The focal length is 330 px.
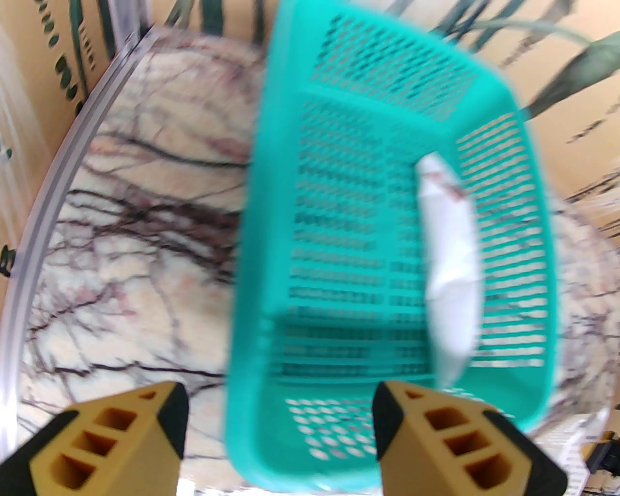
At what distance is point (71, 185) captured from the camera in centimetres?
23.2

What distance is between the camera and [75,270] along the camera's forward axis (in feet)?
0.71

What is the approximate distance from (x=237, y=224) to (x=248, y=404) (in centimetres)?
15.4

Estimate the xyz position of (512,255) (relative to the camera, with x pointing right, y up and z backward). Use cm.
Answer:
(21.1, -1.6, -23.7)

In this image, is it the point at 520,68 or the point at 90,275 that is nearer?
the point at 90,275

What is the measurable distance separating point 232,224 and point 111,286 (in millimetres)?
108

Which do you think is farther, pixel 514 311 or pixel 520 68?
pixel 520 68

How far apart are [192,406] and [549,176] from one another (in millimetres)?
604

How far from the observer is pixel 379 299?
261 millimetres

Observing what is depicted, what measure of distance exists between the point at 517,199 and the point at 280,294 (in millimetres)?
236

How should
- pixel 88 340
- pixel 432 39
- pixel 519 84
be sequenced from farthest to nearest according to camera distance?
pixel 519 84 → pixel 432 39 → pixel 88 340

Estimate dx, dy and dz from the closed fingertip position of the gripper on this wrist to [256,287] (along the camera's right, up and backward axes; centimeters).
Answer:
(-0.6, 2.4, -4.9)

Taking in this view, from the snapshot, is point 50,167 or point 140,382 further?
point 50,167

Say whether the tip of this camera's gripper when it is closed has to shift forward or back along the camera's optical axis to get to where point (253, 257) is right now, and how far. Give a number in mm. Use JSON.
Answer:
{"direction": "forward", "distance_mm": 52}

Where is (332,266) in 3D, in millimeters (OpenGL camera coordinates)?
(41, -23, -260)

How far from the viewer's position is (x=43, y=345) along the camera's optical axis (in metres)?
0.19

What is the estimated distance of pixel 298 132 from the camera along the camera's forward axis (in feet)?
0.94

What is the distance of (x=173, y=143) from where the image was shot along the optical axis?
26.1cm

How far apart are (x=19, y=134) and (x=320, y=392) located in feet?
1.12

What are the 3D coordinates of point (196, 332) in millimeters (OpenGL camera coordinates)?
(-63, -69, -227)

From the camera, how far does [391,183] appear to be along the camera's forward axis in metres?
0.29

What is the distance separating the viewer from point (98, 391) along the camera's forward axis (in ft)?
0.64

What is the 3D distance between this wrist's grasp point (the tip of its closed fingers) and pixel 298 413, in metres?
0.12

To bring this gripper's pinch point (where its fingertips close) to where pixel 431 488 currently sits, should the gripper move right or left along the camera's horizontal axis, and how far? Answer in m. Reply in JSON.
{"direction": "right", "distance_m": 0.038}

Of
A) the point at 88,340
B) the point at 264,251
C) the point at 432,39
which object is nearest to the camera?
the point at 264,251

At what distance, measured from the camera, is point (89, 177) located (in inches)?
9.33

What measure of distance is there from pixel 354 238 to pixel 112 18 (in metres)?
0.37
